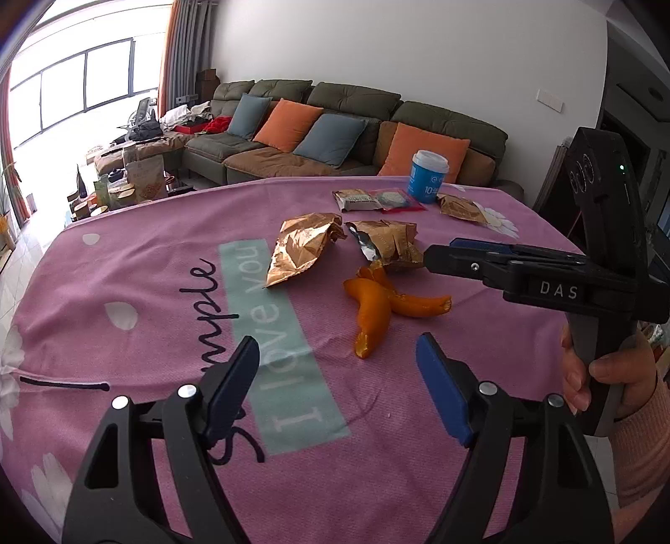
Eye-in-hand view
(1) Based on this photo, what's the distance between the spot at pixel [379, 366] and the spot at pixel [162, 97], in inches? Round it. Write numbers in words.
Solution: One hundred fifty-one inches.
(2) i need the depth for the spot at pixel [339, 324]
Give it in inches. Round it. Write numbers in words.
Solution: Seven inches.
(3) Need to know the nearer one: the orange peel at [377, 306] or the pink cloth at [159, 234].
Solution: The orange peel.
(4) Which is nearer in depth, the spot at pixel [552, 327] or the spot at pixel [186, 198]?
Solution: The spot at pixel [552, 327].
(5) Is the spot at pixel [204, 217] nearer than 5.4 inches to the camera or not?
Solution: No.
